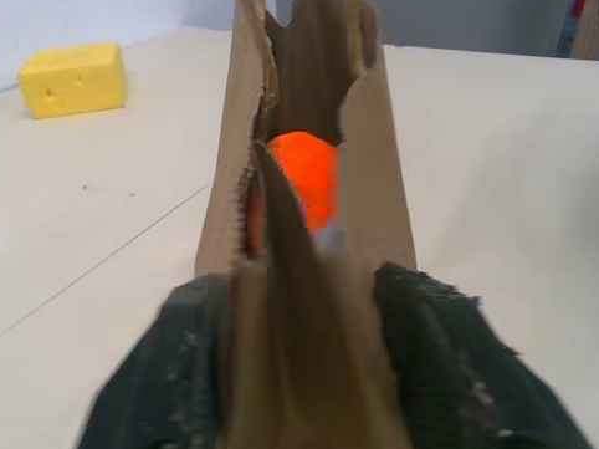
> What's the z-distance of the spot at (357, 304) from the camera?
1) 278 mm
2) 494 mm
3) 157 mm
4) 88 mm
4
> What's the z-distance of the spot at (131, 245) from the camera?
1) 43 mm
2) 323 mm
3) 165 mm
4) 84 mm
2
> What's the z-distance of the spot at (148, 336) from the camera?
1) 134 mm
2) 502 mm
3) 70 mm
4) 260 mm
3
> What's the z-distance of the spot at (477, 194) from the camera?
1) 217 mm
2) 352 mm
2
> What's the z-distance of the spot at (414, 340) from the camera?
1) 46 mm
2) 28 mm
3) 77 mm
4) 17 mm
3
